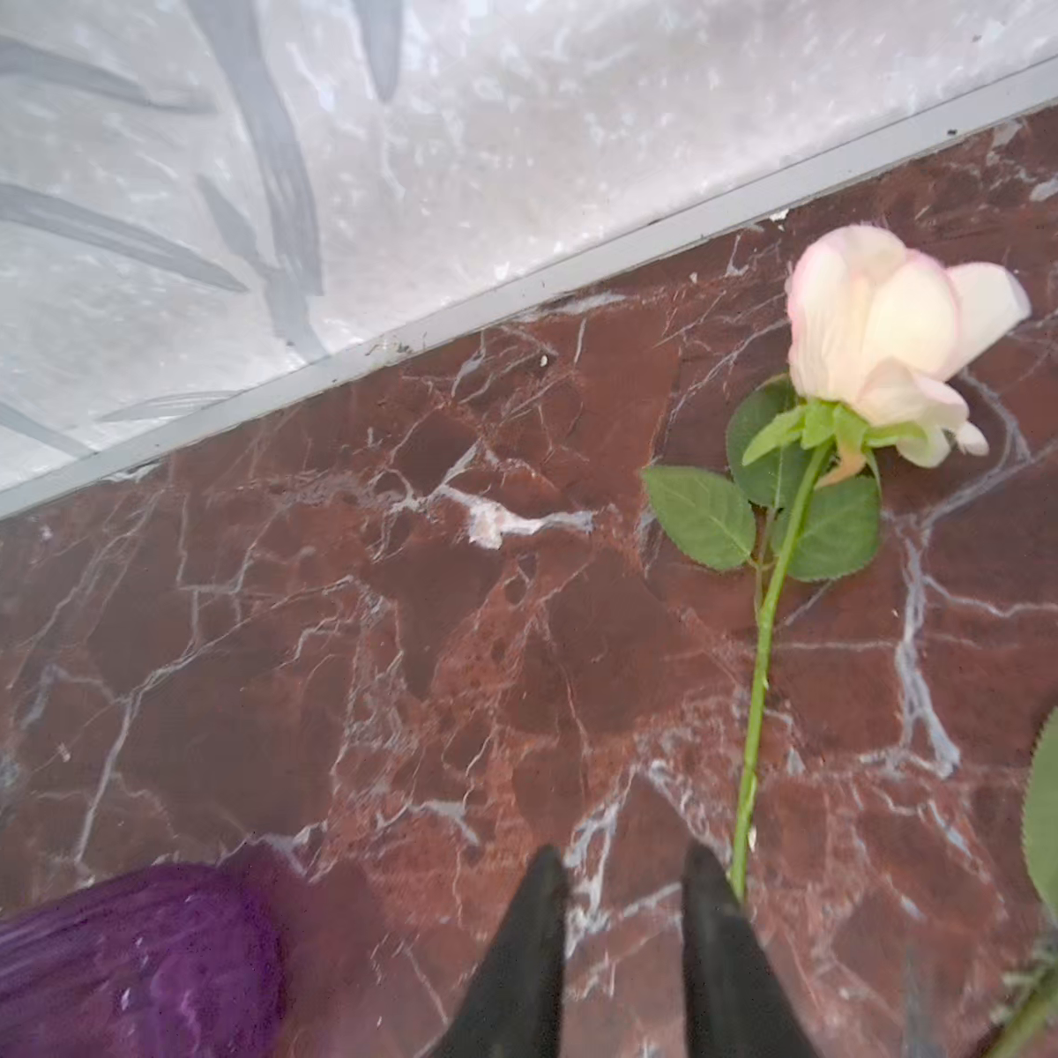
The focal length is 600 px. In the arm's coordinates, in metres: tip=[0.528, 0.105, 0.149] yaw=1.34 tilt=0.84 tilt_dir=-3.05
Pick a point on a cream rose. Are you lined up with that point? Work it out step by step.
Cream rose: pixel (890, 338)
Where the gripper would land if it went straight down: (736, 798)
Offset right in the image ≈ 0.066 m
Offset up in the image ≈ 0.135 m
Image right, in the arm's axes = (cos(yaw), sin(yaw)) = (cos(1.34), sin(1.34)) = (0.229, 0.973)
Image up, in the arm's axes = (-sin(yaw), cos(yaw)) = (-0.973, 0.229)
Move = offset right · image right + offset up · image up = 0.066 · (0.229, 0.973) + 0.135 · (-0.973, 0.229) = (-0.116, 0.095) m
Target = tip + move = (0.528, 0.105) + (-0.116, 0.095) = (0.412, 0.200) m
Distance to move = √((-0.116)² + 0.095²) = 0.150 m
Lined up (within 0.02 m)? 0.150 ≥ 0.02, so no
